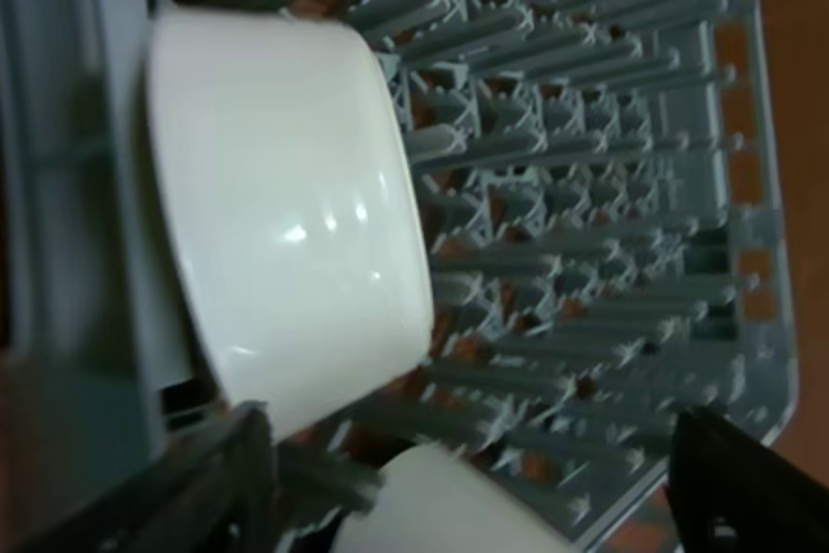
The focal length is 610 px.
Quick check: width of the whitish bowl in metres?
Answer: 0.059 meters
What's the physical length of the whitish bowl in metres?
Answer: 0.102 meters
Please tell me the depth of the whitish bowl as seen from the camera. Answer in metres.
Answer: 0.135 meters
